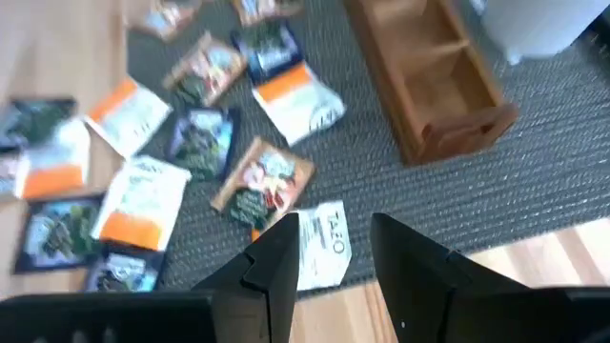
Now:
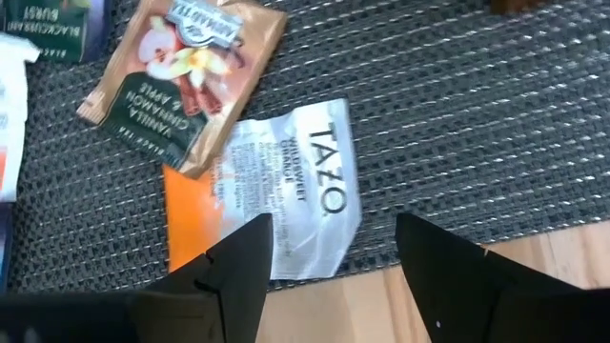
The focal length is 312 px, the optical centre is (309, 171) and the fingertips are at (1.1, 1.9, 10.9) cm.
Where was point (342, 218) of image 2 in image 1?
[343, 256]
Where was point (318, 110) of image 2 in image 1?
[330, 205]
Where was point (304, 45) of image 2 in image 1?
[323, 177]
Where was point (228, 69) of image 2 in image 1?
[288, 186]
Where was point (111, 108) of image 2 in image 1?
[227, 202]
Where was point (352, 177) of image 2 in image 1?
[346, 236]
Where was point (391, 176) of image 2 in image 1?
[364, 237]
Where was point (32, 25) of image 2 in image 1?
[190, 163]
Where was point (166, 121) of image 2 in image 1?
[256, 209]
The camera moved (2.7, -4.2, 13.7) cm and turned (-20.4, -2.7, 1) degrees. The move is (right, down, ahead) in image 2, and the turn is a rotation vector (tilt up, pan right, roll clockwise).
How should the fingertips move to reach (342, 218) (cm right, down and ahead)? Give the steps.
Match in image 1: (343, 256)
Lens distortion: small
Corrected for the turn = (343, 256) rotated by (20.4, 2.7, -1) degrees = (357, 142)
Disparity in y = 142 - 218 = -76 px
Pixels from centre = 142 - 171 = -29 px
Depth = (focal length * move down - pixels from centre * move ahead) / disparity = (312 * (-4.2) - (-29) * 13.7) / (-76) = (-1310.4 - (-397.3)) / (-76) = -913.1 / (-76) = 12.0 cm
Right of the camera = (x - centre x) * depth / focal length = (342 - 309) * 12.0 / 312 = 1.3 cm
Down from the camera = (y - centre y) * depth / focal length = (218 - 171) * 12.0 / 312 = 1.8 cm
Offset = (right, down, depth) - fingertips = (1.3, 1.8, 12.0) - (1.1, 1.9, 10.9) = (0.2, -0.1, 1.1) cm
Is that point where the fingertips would close? maybe
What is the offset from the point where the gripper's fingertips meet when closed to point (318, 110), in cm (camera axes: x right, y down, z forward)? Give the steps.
Match in image 1: (330, 205)
Lens distortion: small
Corrected for the turn = (330, 205) rotated by (20.4, 2.7, -1) degrees = (345, 92)
Disparity in x = 345 - 318 = 27 px
Pixels from centre = 345 - 309 = 36 px
Depth = (focal length * move right - pixels from centre * move ahead) / disparity = (312 * 2.7 - 36 * 13.7) / 27 = (842.4 - 493.2) / 27 = 349.2 / 27 = 12.9 cm
Right of the camera = (x - centre x) * depth / focal length = (318 - 309) * 12.9 / 312 = 0.4 cm
Down from the camera = (y - centre y) * depth / focal length = (110 - 171) * 12.9 / 312 = -2.5 cm
Offset = (right, down, depth) - fingertips = (0.4, -2.5, 12.9) - (1.1, 1.9, 10.9) = (-0.7, -4.4, 2.0) cm
Is that point where the fingertips would close? no
